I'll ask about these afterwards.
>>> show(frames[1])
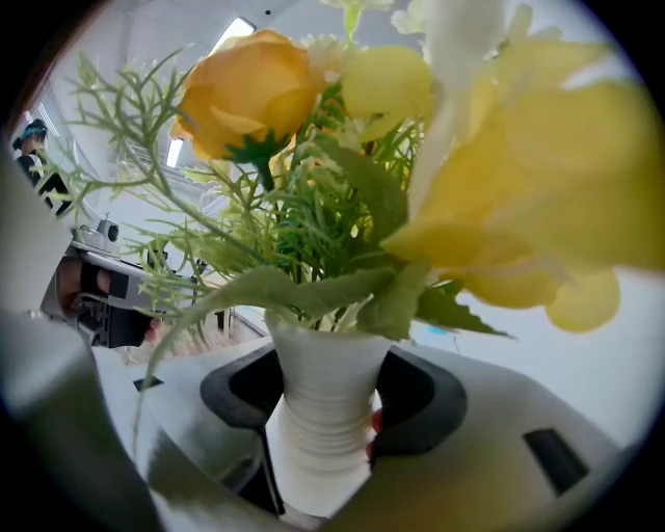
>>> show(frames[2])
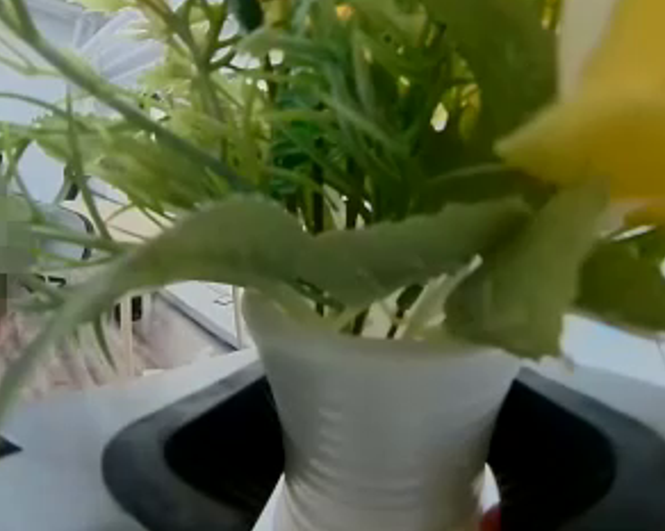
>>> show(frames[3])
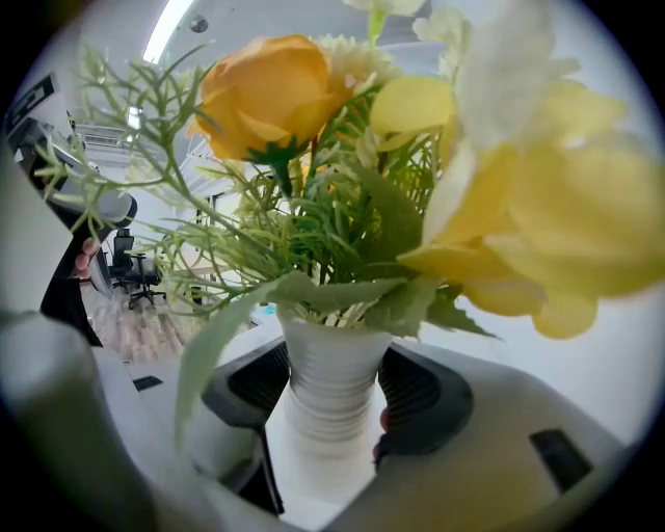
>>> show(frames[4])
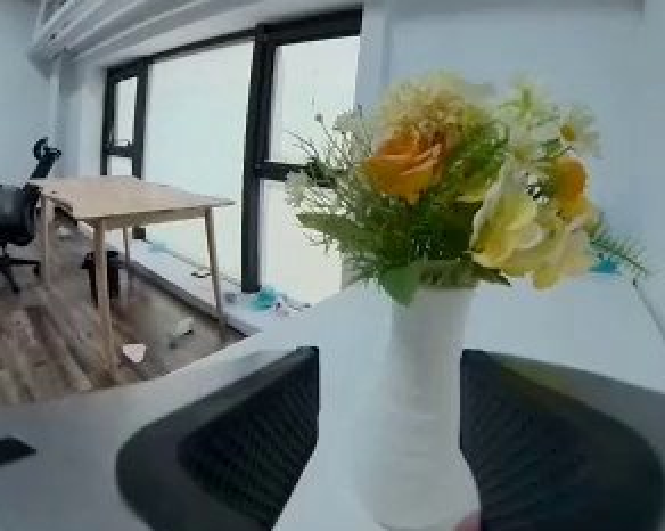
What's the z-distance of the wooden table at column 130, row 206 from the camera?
139.1 cm or so.

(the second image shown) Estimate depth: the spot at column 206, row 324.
It's 217.2 cm away.

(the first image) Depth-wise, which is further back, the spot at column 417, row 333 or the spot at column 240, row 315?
The spot at column 240, row 315 is the farther one.

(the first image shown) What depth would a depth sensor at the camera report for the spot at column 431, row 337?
Depth: 75.1 cm.

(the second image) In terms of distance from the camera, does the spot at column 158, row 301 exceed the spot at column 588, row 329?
yes

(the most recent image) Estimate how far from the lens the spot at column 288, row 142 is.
It's about 170.8 cm away.

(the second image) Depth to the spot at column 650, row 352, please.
56.9 cm from the camera.

